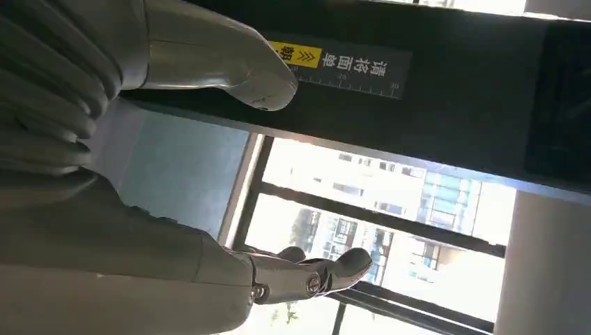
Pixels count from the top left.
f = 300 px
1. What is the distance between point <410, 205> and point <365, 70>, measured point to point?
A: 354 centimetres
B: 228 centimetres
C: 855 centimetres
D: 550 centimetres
B: 228 centimetres
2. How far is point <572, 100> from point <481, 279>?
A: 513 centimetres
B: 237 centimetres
B: 237 centimetres
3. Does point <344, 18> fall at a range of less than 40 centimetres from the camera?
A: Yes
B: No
A: Yes
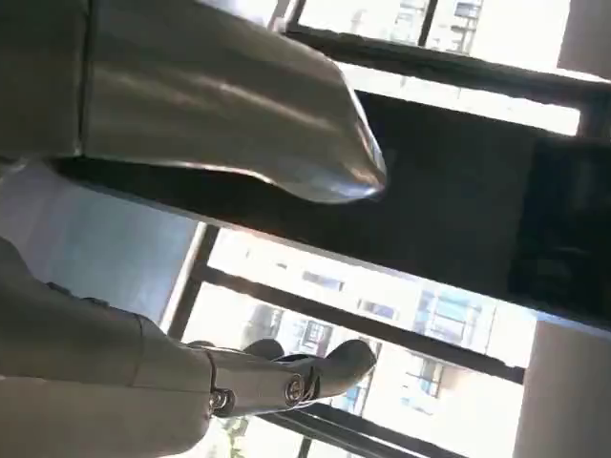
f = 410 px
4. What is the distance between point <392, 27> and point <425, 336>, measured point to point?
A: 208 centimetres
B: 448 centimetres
A: 208 centimetres
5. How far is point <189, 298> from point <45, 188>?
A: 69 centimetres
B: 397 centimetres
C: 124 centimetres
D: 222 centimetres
D: 222 centimetres
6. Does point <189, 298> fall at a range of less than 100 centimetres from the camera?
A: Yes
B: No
B: No
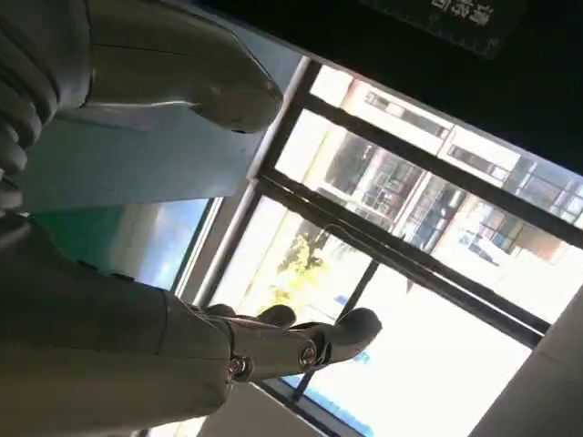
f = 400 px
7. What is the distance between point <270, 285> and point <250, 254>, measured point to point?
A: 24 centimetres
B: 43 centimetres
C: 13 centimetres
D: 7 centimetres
A: 24 centimetres
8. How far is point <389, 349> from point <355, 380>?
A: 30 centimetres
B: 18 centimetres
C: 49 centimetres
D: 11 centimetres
A: 30 centimetres
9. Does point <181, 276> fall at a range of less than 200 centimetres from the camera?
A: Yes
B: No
A: Yes
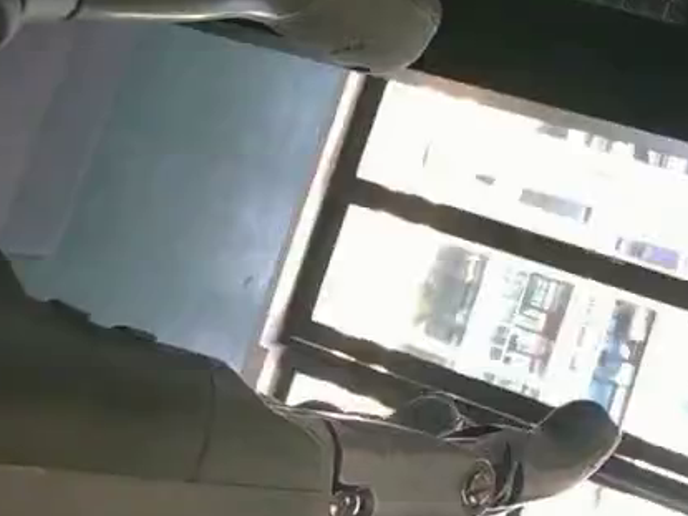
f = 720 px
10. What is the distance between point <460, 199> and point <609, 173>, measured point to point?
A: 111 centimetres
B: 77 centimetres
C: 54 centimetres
C: 54 centimetres
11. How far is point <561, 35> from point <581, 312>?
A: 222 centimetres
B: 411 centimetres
A: 222 centimetres
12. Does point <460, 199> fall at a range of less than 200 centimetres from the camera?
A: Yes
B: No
B: No
